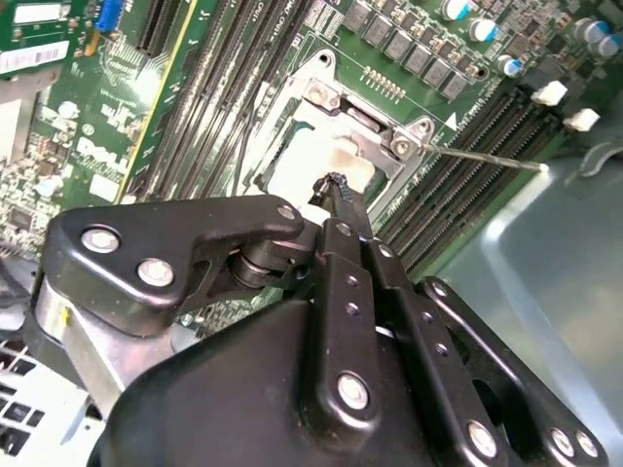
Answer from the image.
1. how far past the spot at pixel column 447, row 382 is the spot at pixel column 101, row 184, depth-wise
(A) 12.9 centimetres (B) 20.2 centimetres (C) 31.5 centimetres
A
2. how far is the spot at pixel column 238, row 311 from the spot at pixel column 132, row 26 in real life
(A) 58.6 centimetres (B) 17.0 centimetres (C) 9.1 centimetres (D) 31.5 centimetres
B
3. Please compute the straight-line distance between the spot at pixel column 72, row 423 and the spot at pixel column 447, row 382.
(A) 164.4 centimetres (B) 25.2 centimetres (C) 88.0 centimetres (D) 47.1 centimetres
B
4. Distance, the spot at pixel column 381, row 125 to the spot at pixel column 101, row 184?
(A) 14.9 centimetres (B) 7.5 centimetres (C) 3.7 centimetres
A
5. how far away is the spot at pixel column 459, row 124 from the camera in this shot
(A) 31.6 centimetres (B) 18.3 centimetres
B
